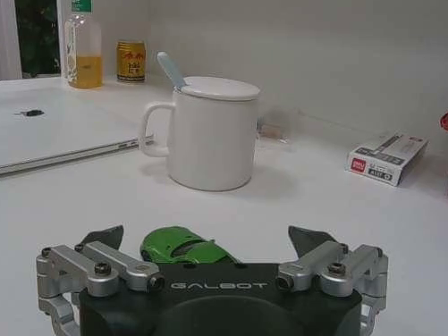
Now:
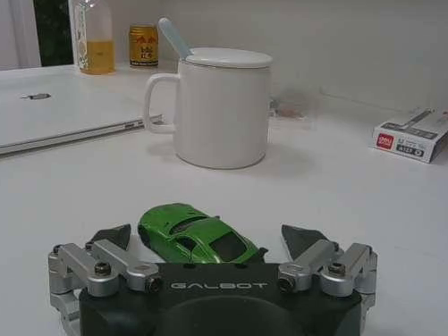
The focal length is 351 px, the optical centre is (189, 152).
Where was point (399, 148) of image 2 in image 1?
[370, 172]
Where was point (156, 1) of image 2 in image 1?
[143, 17]
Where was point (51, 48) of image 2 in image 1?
[32, 53]
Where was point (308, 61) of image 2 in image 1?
[289, 83]
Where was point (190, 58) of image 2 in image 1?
[185, 89]
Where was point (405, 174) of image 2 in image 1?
[376, 197]
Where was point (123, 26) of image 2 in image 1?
[111, 40]
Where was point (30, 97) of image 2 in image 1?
[23, 114]
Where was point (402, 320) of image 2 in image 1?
[371, 332]
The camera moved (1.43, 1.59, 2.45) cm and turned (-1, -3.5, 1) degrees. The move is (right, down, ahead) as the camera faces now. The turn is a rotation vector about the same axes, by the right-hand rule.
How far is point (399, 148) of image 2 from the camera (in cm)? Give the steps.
In image 1: (370, 172)
Lens distortion: small
With the camera's turn undone = (370, 172) rotated by (1, 3.5, -1) degrees = (398, 163)
Disparity in y = 163 − 148 = 15 px
Pixels from centre = 163 − 152 = 11 px
Depth = (focal length × move down − pixels from centre × move ahead) / disparity = (351 × 1.59 − 11 × 2.45) / 15 = (558.09 − 26.95) / 15 = 531.14 / 15 = 35.4 cm
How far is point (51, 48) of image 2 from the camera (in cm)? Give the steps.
In image 1: (32, 53)
Lens distortion: small
With the camera's turn undone = (32, 53) rotated by (1, 3.5, -1) degrees = (55, 51)
Disparity in x = 55 − 51 = 4 px, too small to triangulate
Depth by eye ≈ 249.0 cm
